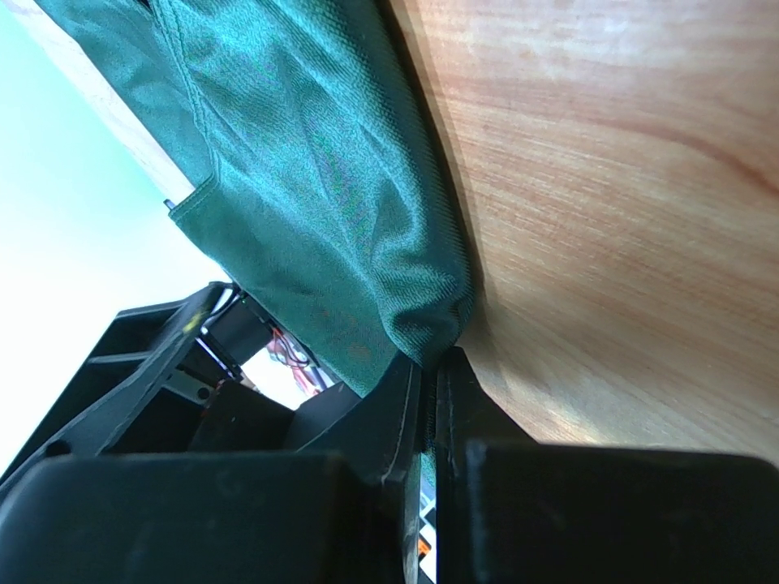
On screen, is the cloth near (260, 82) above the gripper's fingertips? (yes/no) Yes
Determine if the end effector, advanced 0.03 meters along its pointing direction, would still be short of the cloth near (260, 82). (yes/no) Yes
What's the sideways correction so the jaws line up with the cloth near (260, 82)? Left 4.2 centimeters
